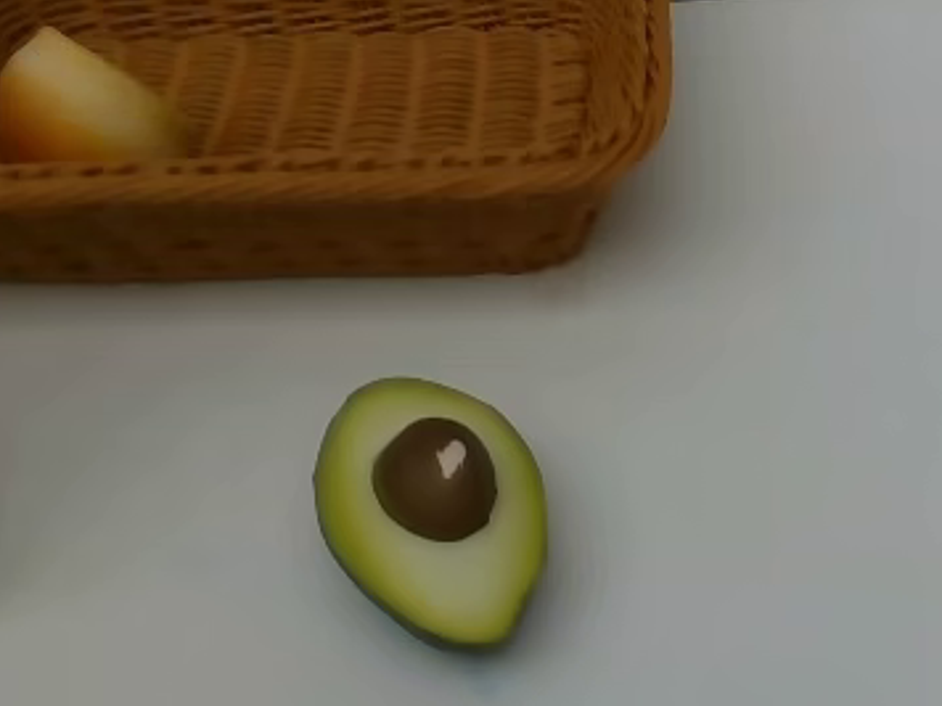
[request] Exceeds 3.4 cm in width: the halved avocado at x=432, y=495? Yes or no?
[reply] yes
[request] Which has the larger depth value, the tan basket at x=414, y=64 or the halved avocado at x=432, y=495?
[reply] the tan basket
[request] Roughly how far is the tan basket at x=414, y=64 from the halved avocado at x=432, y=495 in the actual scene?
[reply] 27.9 cm
